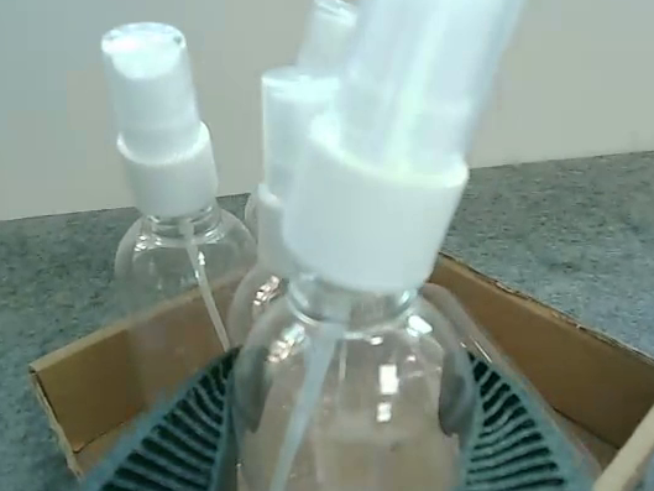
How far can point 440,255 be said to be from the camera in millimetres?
236

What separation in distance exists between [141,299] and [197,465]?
0.080 m

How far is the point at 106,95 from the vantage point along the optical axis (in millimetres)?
325

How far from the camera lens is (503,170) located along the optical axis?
0.392 m

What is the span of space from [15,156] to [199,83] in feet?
0.382

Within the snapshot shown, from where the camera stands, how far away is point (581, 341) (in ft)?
0.636

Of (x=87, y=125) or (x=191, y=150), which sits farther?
(x=87, y=125)

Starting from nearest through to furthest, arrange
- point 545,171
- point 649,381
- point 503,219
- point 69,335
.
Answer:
point 649,381 < point 69,335 < point 503,219 < point 545,171

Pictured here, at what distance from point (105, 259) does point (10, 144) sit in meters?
0.093

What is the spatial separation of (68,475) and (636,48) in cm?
40.0

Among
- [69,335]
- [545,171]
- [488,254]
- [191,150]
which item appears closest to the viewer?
[191,150]

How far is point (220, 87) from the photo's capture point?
33.3cm

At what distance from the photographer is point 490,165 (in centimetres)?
39.5

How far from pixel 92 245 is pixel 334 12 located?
0.756ft

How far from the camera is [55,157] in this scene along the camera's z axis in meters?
0.337

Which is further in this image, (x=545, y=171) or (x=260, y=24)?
(x=545, y=171)

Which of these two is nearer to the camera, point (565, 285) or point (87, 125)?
point (565, 285)

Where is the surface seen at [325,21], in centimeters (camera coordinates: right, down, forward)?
(0.0, -5.8, 14.6)

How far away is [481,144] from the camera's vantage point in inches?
15.13

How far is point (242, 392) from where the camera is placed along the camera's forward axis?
10.2cm

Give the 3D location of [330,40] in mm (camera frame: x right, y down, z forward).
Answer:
(1, -54, 146)

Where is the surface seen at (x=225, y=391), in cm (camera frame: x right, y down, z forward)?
(-1.8, 2.6, 10.2)
